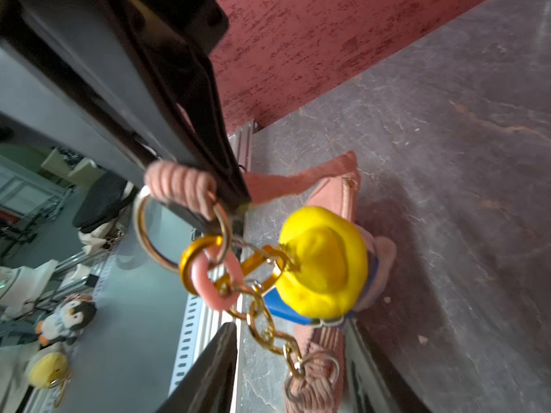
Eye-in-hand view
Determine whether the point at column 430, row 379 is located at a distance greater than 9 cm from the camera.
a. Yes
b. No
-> a.
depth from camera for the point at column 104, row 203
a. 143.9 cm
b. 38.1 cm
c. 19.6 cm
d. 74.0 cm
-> d.
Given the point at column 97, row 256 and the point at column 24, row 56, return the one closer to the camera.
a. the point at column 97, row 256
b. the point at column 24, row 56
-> b.
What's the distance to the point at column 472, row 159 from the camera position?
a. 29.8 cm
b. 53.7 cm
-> a.
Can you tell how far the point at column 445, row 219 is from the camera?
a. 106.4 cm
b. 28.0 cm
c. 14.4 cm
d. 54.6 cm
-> b.
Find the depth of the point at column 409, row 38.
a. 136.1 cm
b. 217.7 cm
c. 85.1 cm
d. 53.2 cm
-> d.
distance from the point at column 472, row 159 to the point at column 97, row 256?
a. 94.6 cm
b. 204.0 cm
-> a.
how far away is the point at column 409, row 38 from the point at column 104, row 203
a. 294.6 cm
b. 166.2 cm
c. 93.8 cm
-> c.
